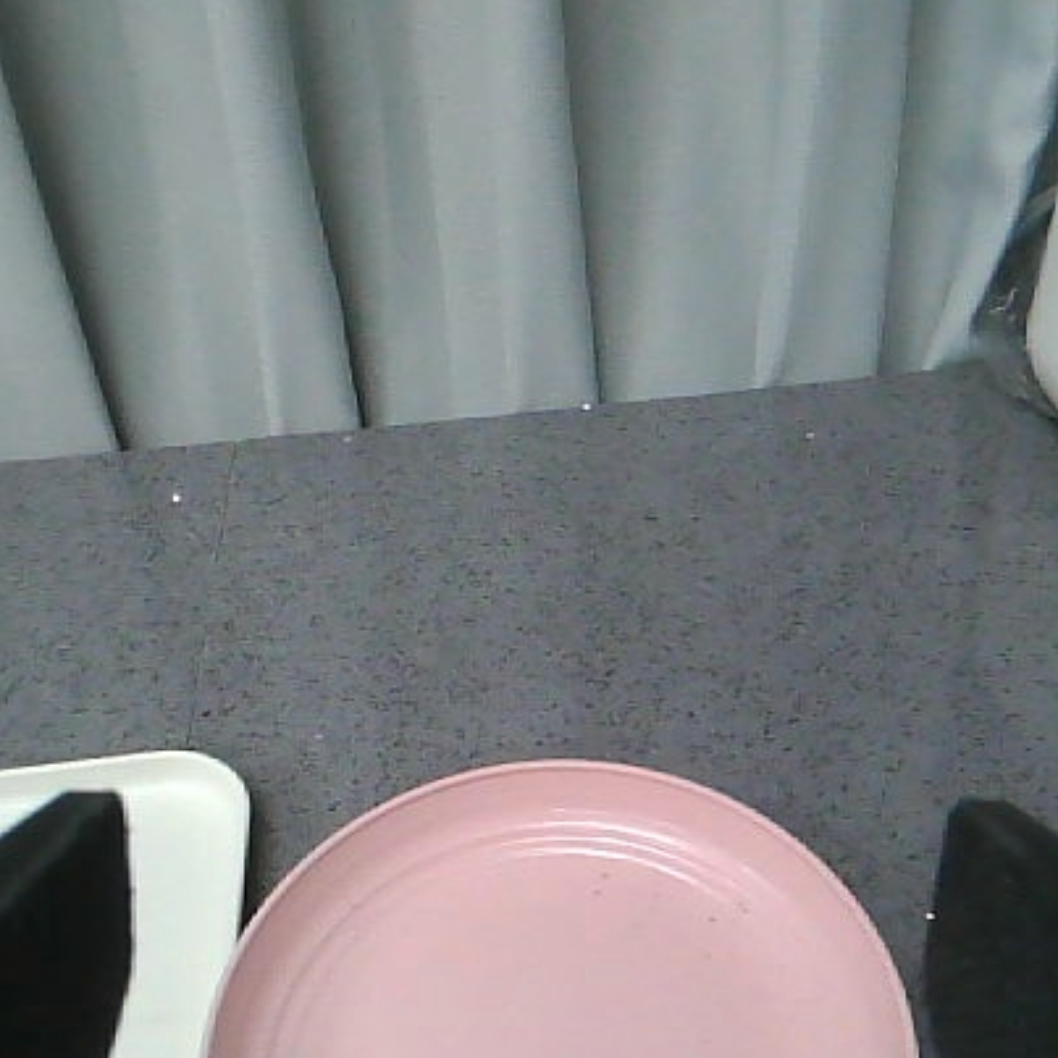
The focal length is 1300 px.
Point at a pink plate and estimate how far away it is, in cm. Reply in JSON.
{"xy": [557, 998], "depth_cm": 40.0}
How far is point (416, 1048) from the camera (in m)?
0.389
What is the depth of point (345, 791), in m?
0.483
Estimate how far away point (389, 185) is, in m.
0.646
